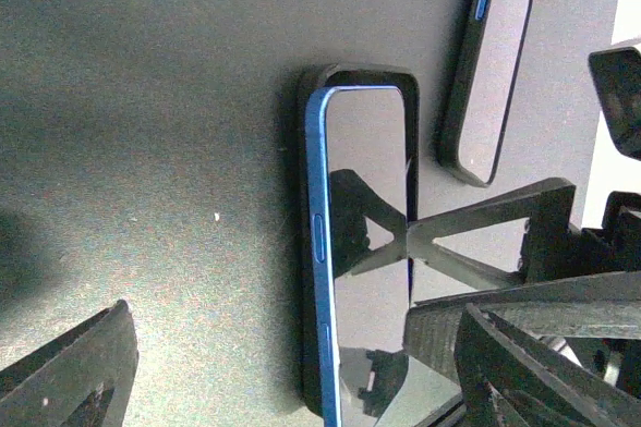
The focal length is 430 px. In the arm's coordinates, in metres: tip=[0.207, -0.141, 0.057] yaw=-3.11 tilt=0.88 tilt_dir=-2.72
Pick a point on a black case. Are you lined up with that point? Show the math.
Black case: pixel (347, 74)
Where the gripper would land, going straight down: (173, 276)
Offset right in the image ≈ 0.071 m
Offset up in the image ≈ 0.064 m
Image right, in the arm's axes = (cos(yaw), sin(yaw)) = (cos(-3.11), sin(-3.11)) = (-1.000, -0.032)
Image up, in the arm's axes = (-sin(yaw), cos(yaw)) = (0.032, -1.000)
Move = offset right × image right + offset up × image up = 0.071 × (-1.000, -0.032) + 0.064 × (0.032, -1.000) = (-0.069, -0.066) m
Target = tip + move = (0.207, -0.141) + (-0.069, -0.066) = (0.138, -0.207) m
Length of the move = √((-0.069)² + (-0.066)²) = 0.095 m
Lined up (within 0.02 m)? 0.095 ≥ 0.02, so no
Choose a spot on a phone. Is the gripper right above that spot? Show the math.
Phone: pixel (474, 121)
Where the gripper would land, going straight down: (173, 276)
Offset right in the image ≈ 0.196 m
Offset up in the image ≈ 0.046 m
Image right, in the arm's axes = (cos(yaw), sin(yaw)) = (cos(-3.11), sin(-3.11)) = (-1.000, -0.032)
Image up, in the arm's axes = (-sin(yaw), cos(yaw)) = (0.032, -1.000)
Move = offset right × image right + offset up × image up = 0.196 × (-1.000, -0.032) + 0.046 × (0.032, -1.000) = (-0.195, -0.052) m
Target = tip + move = (0.207, -0.141) + (-0.195, -0.052) = (0.012, -0.193) m
Length of the move = √((-0.195)² + (-0.052)²) = 0.202 m
Lined up (within 0.02 m)? 0.202 ≥ 0.02, so no
